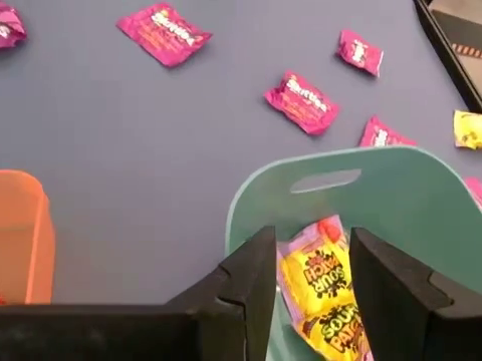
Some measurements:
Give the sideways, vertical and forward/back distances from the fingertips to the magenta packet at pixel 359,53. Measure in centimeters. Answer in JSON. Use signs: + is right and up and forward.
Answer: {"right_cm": 9.7, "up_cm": 6.5, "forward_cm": 41.7}
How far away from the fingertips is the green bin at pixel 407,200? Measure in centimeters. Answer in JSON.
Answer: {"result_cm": 18.4}
